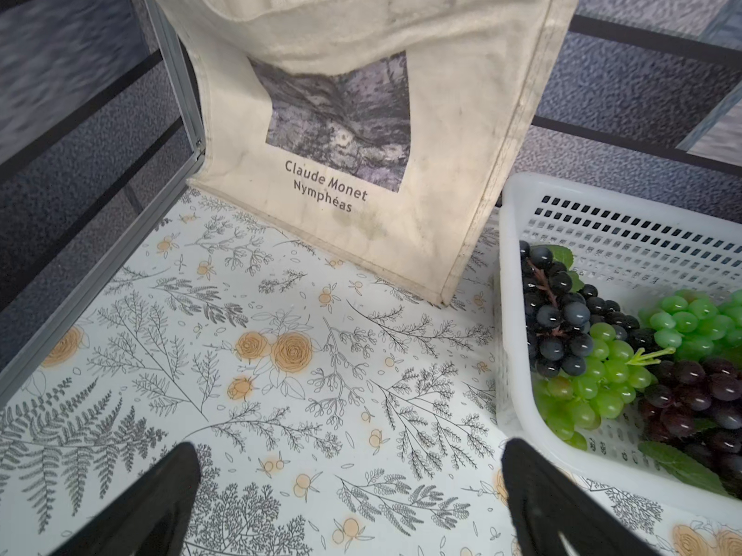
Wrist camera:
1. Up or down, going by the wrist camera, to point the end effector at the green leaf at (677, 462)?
Down.
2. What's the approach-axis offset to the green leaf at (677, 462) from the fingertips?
Approximately 3.8 in.
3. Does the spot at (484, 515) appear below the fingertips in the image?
Yes.
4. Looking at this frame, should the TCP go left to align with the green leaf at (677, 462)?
No.
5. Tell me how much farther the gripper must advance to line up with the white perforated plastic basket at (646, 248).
Approximately 9.8 in.
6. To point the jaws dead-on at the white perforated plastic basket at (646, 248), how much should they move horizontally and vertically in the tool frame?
Right by 12.7 in, then down by 1.5 in.
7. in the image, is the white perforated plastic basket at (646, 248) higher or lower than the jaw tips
Higher.
